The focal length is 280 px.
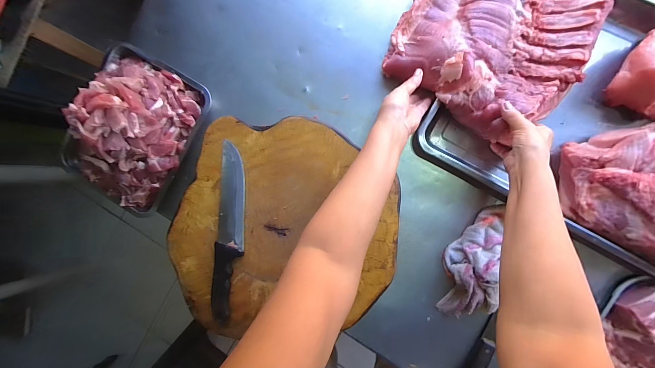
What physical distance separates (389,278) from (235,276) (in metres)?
0.274

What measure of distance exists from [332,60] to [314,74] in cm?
4.8

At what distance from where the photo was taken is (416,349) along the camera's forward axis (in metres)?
0.567

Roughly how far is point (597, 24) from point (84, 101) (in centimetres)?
89.9

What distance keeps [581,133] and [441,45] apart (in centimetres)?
31.8

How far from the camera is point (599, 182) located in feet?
1.506

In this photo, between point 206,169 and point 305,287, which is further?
point 206,169

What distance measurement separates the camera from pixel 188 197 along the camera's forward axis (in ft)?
1.687

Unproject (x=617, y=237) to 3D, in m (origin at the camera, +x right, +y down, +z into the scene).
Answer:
(0.493, 0.092, 0.475)

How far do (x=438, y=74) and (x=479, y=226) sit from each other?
290mm

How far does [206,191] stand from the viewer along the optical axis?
510mm

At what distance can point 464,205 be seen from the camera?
21.58 inches

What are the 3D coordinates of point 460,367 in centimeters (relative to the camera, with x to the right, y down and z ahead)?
(25.9, 35.7, 54.1)

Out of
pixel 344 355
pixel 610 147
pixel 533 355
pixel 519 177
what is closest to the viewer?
pixel 533 355

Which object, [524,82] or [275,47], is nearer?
[524,82]

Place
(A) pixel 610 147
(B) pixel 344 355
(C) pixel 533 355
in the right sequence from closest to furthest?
1. (C) pixel 533 355
2. (A) pixel 610 147
3. (B) pixel 344 355

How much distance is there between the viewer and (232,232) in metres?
0.498

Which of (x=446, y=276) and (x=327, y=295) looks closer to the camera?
(x=327, y=295)

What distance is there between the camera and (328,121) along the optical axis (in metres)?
0.579

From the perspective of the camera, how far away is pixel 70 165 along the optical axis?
617 millimetres

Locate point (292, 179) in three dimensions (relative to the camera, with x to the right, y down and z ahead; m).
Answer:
(-0.062, -0.008, 0.493)

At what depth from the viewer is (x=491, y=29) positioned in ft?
1.477

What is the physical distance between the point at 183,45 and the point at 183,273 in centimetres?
46.6
